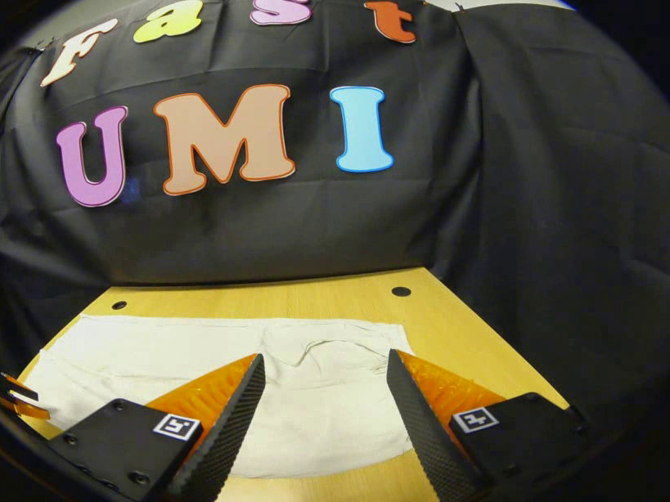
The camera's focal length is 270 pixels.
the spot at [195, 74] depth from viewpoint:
50 centimeters
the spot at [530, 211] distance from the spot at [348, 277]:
65 centimeters
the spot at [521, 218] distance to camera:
71 centimeters
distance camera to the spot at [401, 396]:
12 centimeters
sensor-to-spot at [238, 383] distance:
11 centimeters
